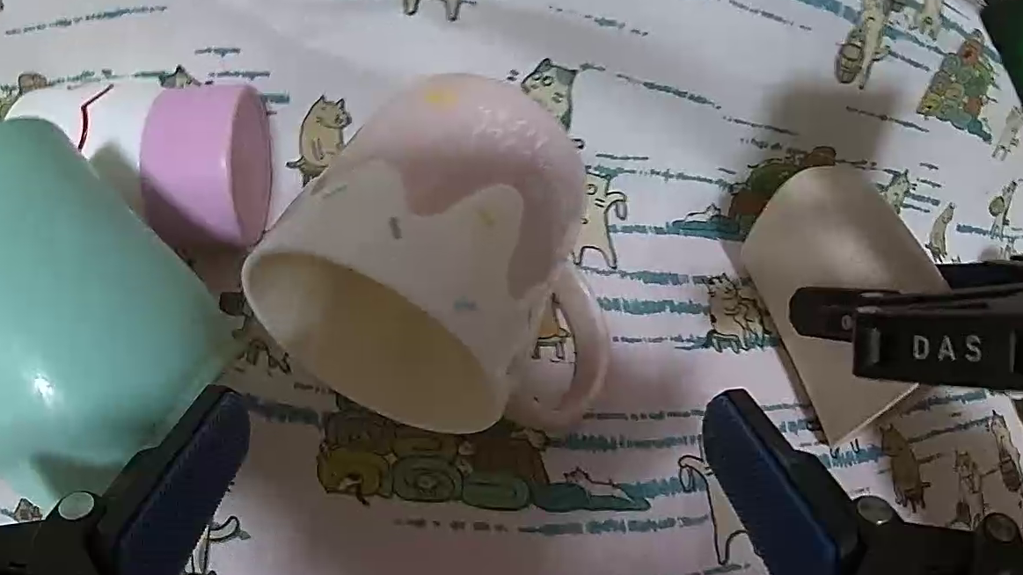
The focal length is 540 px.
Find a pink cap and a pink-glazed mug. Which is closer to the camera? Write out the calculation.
Pink cap: at (203, 161), depth ~ 16.8 cm
Pink-glazed mug: at (409, 276), depth ~ 11.7 cm
Comparison: 11.7 < 16.8
Answer: pink-glazed mug
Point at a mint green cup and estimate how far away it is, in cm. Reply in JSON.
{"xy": [32, 308], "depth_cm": 9.2}
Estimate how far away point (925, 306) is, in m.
0.108
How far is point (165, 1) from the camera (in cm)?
17.4
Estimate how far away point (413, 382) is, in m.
0.173
